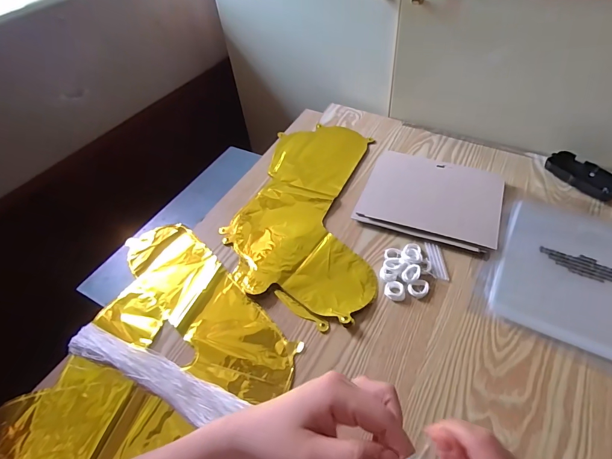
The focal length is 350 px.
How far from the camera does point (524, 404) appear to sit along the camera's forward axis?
1.281ft

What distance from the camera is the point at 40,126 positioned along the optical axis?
2.456 ft

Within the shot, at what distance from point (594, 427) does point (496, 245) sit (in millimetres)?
236

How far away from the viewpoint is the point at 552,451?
0.36m

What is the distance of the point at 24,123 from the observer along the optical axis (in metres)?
0.70

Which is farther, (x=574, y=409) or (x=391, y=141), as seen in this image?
(x=391, y=141)

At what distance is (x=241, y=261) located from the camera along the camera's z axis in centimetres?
54.2

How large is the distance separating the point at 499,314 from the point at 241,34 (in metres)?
0.87

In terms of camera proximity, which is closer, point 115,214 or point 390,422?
point 390,422

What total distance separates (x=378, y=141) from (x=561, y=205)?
13.07 inches

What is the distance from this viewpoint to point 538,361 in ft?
1.37

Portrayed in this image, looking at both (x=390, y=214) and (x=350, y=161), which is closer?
(x=390, y=214)

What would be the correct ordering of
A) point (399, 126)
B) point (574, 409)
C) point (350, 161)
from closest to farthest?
1. point (574, 409)
2. point (350, 161)
3. point (399, 126)

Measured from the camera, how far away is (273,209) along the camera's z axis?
593 mm

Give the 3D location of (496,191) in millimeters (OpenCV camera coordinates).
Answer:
(311, -62, 581)

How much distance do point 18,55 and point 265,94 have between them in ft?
1.82

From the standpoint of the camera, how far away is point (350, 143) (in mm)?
707

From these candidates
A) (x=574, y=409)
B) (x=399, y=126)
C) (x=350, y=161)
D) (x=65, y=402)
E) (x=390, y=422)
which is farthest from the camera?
(x=399, y=126)

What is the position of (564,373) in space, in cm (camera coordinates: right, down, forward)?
(29.8, 16.6, 40.9)

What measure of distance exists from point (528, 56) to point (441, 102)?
151 mm

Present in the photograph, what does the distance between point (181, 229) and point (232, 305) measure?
189 millimetres

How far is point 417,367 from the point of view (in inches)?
16.75

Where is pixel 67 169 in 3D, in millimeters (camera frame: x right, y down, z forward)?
(-581, -146, 862)
